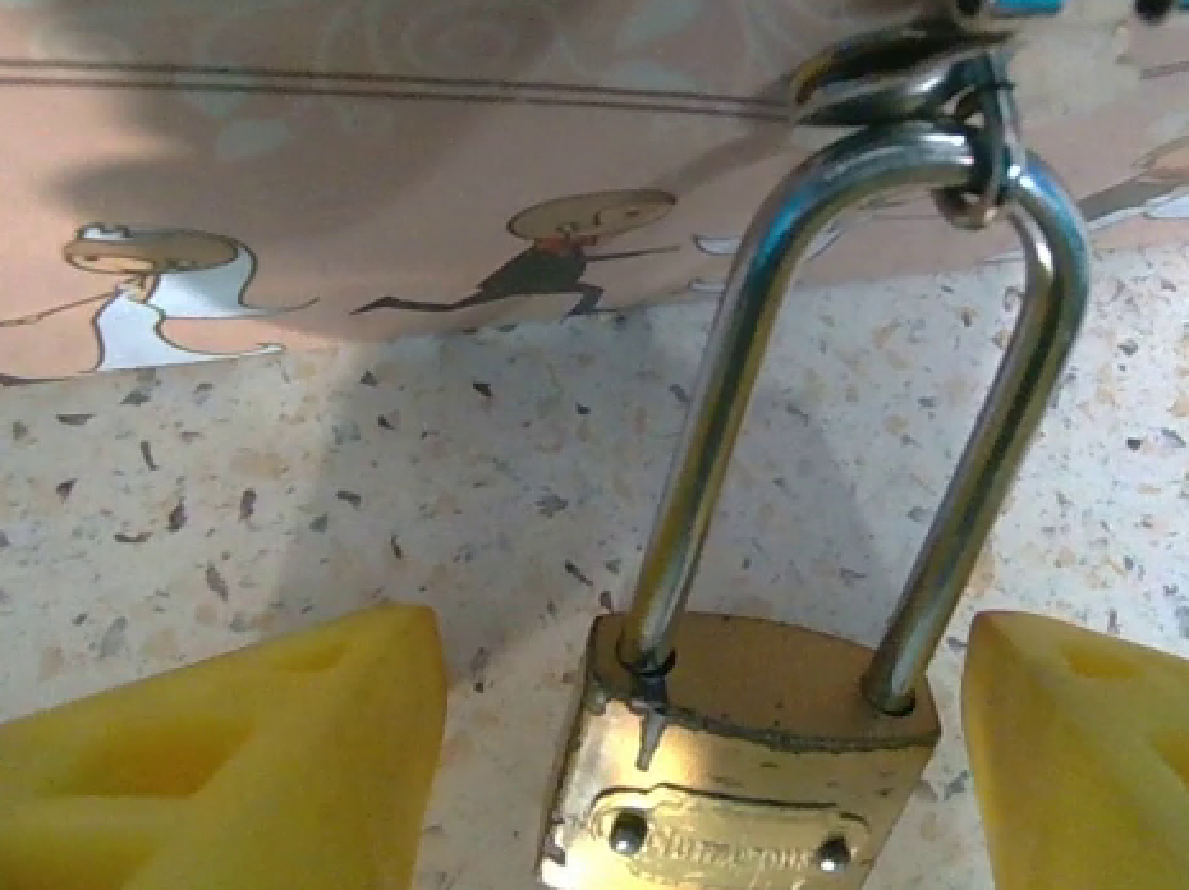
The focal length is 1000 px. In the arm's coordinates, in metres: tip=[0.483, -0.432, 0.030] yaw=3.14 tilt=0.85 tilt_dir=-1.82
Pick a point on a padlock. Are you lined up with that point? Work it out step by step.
Padlock: at (740, 783)
Going straight down, the gripper lands at: (701, 663)
Offset right in the image ≈ 0.000 m
Offset up in the image ≈ -0.009 m
Image right, in the arm's axes = (cos(yaw), sin(yaw)) = (cos(3.14), sin(3.14)) = (-1.000, 0.002)
Image up, in the arm's axes = (-sin(yaw), cos(yaw)) = (-0.002, -1.000)
Move = offset right · image right + offset up · image up = 0.000 · (-1.000, 0.002) + (-0.009) · (-0.002, -1.000) = (0.000, 0.009) m
Goal = tip + move = (0.483, -0.432) + (0.000, 0.009) = (0.483, -0.423) m
Length of the move = √(0.000² + 0.009²) = 0.009 m
Lined up (within 0.02 m)? 0.009 < 0.02, so yes
